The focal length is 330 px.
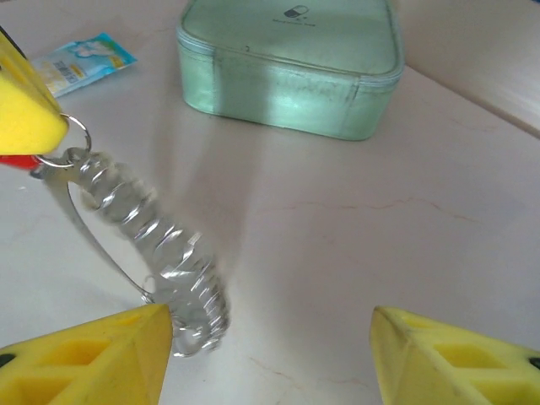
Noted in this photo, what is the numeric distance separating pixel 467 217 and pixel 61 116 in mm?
383

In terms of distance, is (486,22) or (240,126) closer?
(240,126)

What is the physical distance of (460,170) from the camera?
40.4 centimetres

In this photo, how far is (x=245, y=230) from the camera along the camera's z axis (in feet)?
1.042

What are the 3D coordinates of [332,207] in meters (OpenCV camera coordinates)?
(0.066, 0.005, 0.347)

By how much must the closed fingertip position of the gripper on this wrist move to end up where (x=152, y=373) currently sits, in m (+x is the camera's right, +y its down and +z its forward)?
(-0.030, 0.008, -0.013)

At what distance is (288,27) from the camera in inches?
15.08

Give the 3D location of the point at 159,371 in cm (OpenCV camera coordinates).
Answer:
(-2.8, 4.4, 8.6)

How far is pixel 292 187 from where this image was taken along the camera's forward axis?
35.5 centimetres

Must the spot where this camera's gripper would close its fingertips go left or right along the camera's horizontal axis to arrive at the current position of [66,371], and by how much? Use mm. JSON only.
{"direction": "left", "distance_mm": 38}

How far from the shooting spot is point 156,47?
0.479 metres

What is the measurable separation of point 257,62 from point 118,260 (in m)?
0.236

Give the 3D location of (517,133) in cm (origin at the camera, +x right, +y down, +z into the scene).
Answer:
(35.3, -9.7, 46.5)

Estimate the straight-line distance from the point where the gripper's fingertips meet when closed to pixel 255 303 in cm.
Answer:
19.1

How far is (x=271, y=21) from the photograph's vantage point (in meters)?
0.390

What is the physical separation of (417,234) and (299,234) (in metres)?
0.125

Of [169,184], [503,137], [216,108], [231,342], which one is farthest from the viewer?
[503,137]

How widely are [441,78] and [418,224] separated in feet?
1.079

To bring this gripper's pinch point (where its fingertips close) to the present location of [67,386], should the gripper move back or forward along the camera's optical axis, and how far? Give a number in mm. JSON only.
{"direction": "back", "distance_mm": 38}

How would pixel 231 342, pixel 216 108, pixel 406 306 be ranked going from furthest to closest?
pixel 216 108, pixel 406 306, pixel 231 342

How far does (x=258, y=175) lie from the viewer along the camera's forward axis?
1.181ft

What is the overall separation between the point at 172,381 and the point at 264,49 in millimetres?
318

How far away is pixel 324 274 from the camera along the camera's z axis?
301 mm

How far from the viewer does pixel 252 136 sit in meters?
0.394

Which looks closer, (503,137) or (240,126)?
(240,126)

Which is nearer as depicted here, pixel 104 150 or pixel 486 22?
pixel 104 150

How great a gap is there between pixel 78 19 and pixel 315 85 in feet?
1.303
